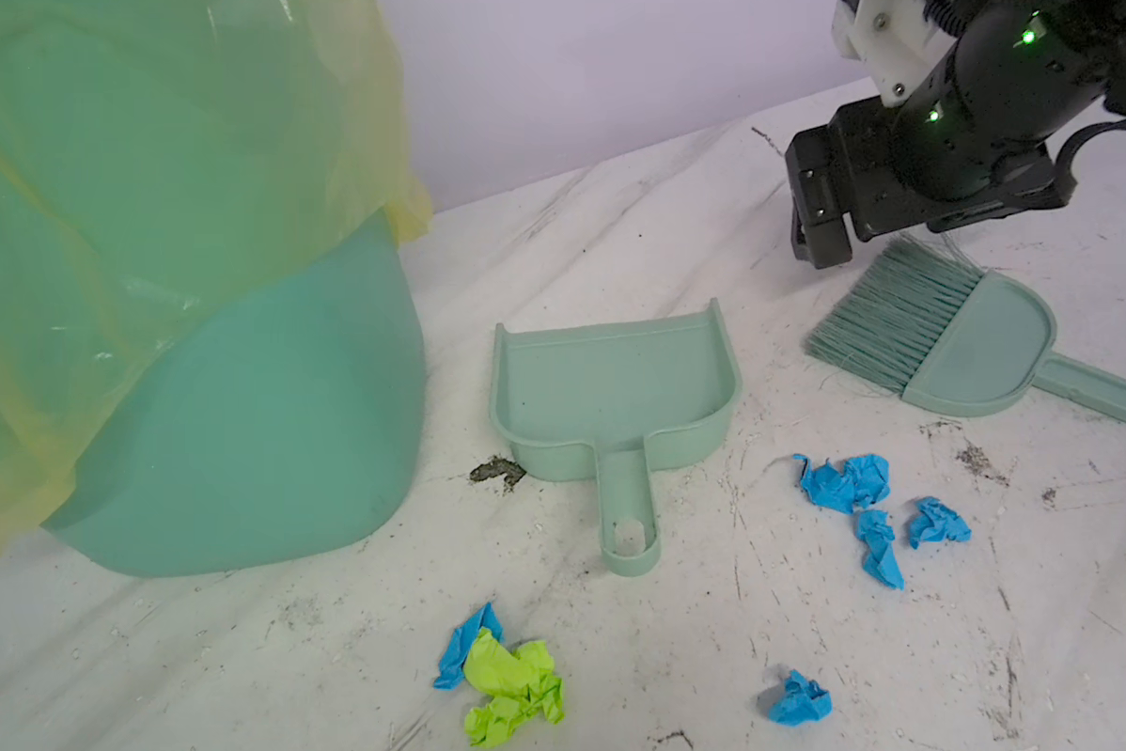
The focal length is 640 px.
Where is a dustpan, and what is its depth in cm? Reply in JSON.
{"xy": [611, 399], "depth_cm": 38.4}
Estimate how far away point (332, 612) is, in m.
0.32
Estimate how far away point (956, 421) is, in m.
0.35
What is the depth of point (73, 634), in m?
0.33
